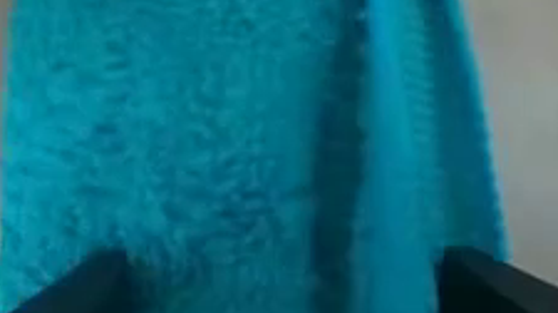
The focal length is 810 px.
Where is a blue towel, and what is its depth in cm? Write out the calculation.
Position in the image: (246, 127)
Opposite edges: (3, 136), (487, 136)
Span in the image = 487 - 3 = 484 px
True span ≈ 7.0 cm
Depth = focal length × true span / span in the image = 810 × 7.0 / 484 = 11.7 cm
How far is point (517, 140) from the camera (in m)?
0.11
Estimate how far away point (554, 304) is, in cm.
8.6
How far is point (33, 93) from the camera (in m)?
0.12
